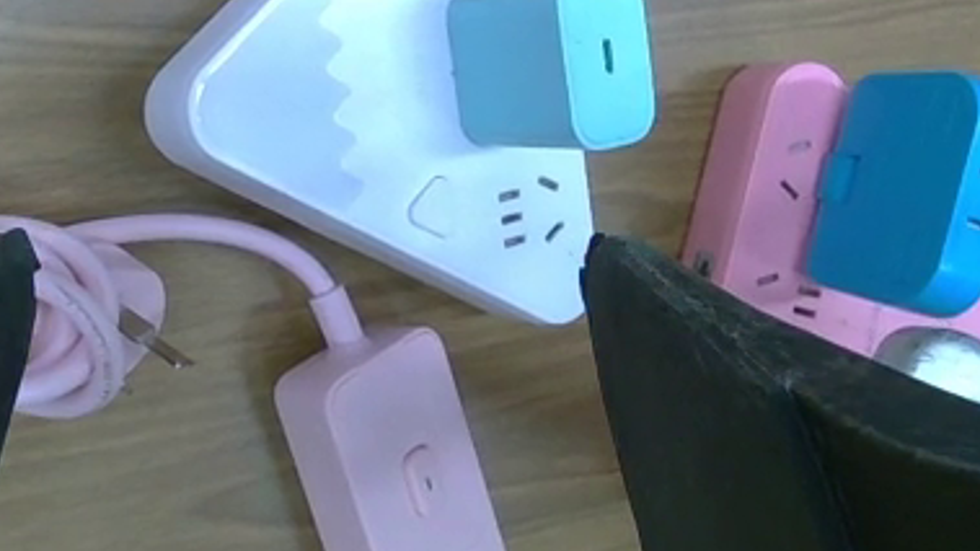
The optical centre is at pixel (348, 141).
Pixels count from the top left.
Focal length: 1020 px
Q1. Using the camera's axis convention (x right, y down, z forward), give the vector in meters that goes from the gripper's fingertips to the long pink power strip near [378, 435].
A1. (0.014, 0.061, 0.115)

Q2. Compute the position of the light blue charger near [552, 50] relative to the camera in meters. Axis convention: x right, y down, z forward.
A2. (0.046, -0.021, 0.231)

